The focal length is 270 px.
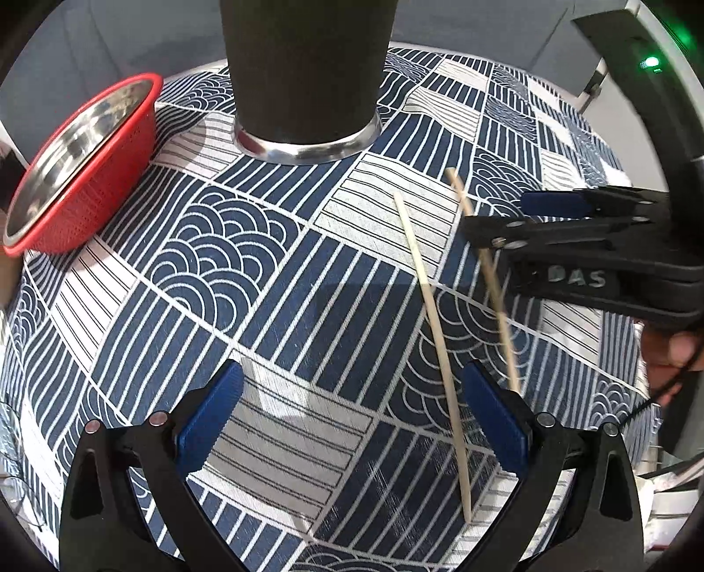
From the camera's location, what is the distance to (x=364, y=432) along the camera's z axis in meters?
0.110

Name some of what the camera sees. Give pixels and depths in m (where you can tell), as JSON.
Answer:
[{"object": "steel bowl", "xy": [83, 128]}, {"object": "red colander", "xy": [83, 175]}, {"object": "tablecloth", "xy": [247, 281], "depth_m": 0.130}]

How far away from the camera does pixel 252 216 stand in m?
0.144

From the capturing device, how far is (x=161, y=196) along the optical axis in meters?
0.144

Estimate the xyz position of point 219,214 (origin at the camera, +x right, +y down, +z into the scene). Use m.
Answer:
(-0.077, -0.042, 0.142)

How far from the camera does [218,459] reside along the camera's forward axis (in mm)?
97

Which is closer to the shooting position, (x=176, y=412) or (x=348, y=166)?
(x=176, y=412)

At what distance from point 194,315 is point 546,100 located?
0.579 meters

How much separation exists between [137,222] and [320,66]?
0.149 meters

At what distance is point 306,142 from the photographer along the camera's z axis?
156 mm

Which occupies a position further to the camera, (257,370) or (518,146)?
(518,146)

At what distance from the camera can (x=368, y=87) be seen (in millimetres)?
136

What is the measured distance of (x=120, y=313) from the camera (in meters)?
0.115

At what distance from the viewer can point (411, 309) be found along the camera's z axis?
13.4cm

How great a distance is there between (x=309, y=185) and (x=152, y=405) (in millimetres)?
154

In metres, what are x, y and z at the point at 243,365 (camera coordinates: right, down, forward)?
(-0.050, 0.037, 0.115)

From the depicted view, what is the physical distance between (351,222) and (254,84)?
10.2cm

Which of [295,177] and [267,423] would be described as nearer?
[267,423]
